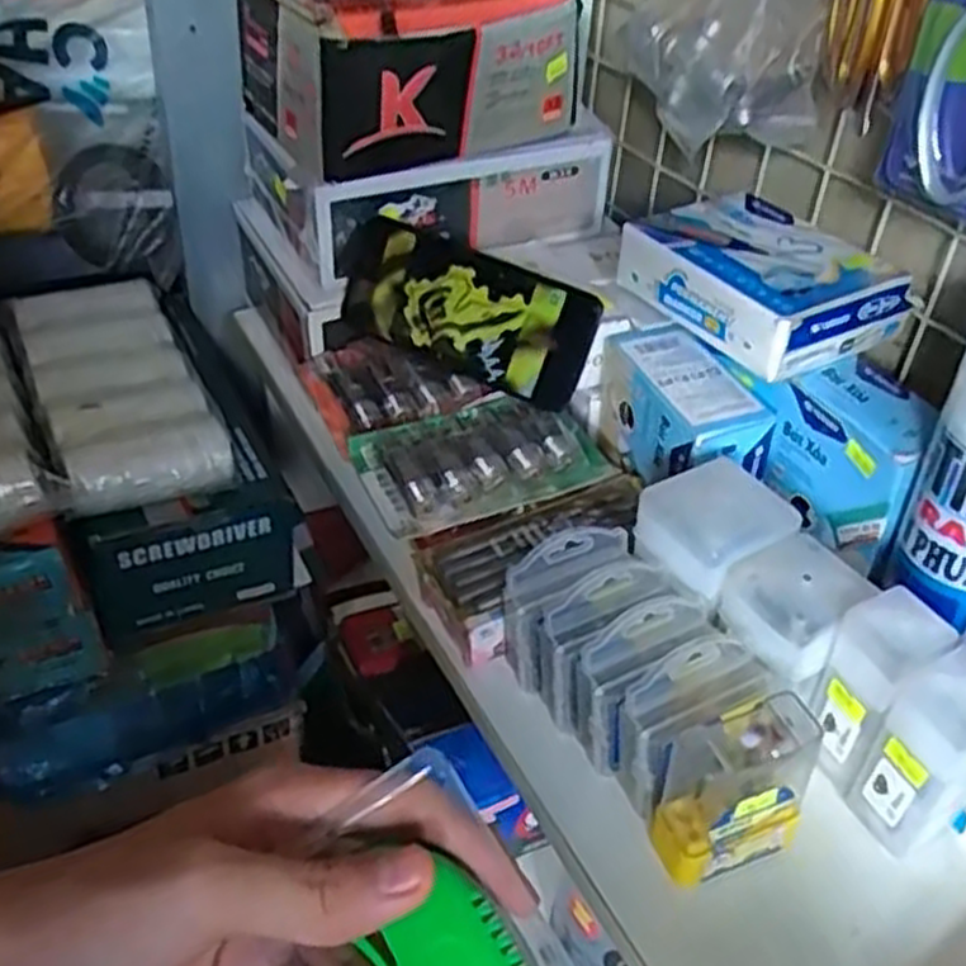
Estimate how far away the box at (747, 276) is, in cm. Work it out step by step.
Opposite edges: (627, 222), (872, 347)
Real span ≈ 16.5 cm
Span in the image = √((872 - 627)² + (347 - 222)²) = 275 px
Focal length ≈ 1000 px
Depth = focal length × real span / span in the image = 1000 × 16.5 / 275 = 60.0 cm
